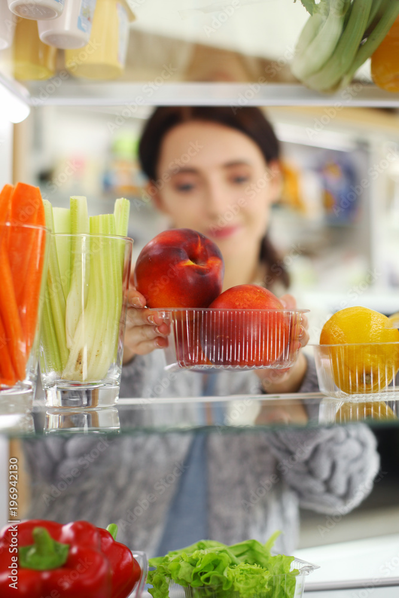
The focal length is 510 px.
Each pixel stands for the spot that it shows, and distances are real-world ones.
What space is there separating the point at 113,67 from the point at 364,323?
0.38 m

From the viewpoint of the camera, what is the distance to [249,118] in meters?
1.63

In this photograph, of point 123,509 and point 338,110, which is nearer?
point 123,509

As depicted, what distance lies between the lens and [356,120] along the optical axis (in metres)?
2.25

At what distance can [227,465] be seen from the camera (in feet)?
4.55

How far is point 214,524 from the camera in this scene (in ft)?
4.47

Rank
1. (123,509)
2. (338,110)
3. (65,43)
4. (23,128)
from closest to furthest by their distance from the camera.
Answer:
(65,43) < (123,509) < (23,128) < (338,110)

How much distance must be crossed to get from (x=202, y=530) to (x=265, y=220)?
97 cm

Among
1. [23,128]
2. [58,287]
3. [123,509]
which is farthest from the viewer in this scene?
[23,128]

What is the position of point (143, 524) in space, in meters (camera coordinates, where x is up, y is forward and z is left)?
(-0.59, 1.34, 0.15)

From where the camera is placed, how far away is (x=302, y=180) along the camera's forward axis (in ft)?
7.26

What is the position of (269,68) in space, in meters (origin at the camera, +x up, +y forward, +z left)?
(0.26, 0.58, -0.08)

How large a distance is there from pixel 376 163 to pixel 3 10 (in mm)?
2099

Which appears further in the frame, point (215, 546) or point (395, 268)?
point (395, 268)

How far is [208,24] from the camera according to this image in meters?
0.93

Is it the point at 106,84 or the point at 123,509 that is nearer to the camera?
the point at 106,84

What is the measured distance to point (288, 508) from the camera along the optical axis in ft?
4.46

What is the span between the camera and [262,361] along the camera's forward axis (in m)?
0.45

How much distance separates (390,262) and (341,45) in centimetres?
193

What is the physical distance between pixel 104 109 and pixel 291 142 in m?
0.80

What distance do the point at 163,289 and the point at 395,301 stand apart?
1.96 m

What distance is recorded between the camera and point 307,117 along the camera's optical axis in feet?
7.16

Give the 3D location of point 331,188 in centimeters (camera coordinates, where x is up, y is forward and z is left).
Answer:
(48, 225, -58)
